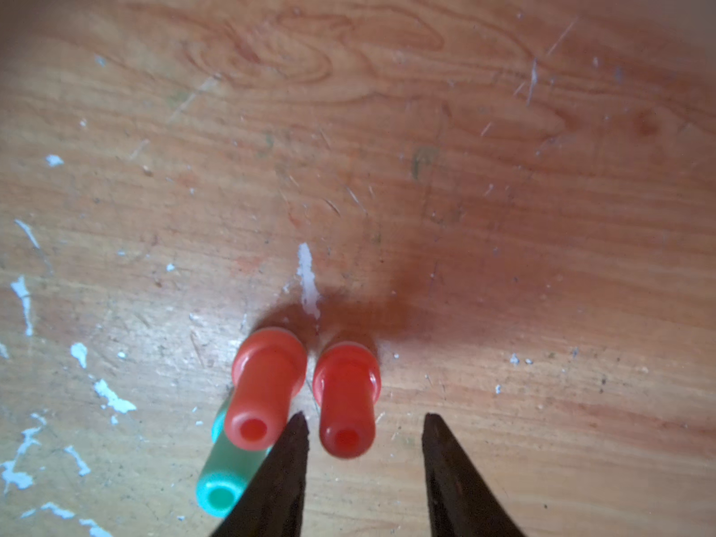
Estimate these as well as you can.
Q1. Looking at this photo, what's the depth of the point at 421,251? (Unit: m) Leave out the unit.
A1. 0.114

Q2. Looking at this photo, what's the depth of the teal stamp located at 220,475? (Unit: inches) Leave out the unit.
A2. 3.7

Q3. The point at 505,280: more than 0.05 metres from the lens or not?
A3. Yep.

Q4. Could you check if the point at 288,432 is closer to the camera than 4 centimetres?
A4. Nope.

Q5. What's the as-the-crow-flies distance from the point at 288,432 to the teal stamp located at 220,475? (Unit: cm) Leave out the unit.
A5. 2.8

